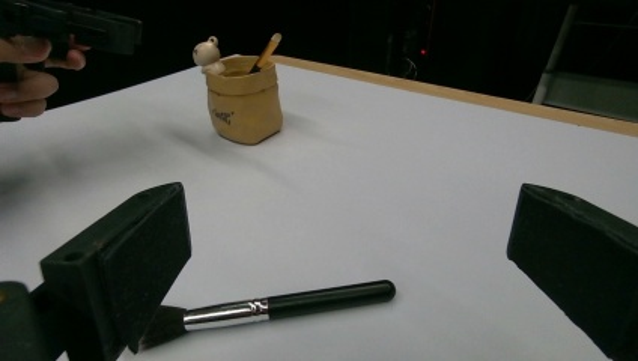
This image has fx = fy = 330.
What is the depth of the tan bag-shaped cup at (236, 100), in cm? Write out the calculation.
Physical size ≈ 7.6 cm
Endpoints: (208, 105), (278, 95)
Size in pixels = sqrt((278 - 208)^2 + (105 - 95)^2) = 71 px
Distance = focal length * physical size / size in pixels = 330 * 7.6 / 71 = 35.3 cm
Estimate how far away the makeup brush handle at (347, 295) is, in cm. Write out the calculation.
Physical size ≈ 7.2 cm
Endpoints: (267, 308), (394, 289)
Size in pixels = sqrt((394 - 267)^2 + (308 - 289)^2) = 128 px
Distance = focal length * physical size / size in pixels = 330 * 7.2 / 128 = 18.6 cm
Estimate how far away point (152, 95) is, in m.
0.502
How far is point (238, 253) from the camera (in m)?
0.230
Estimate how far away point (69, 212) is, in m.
0.278
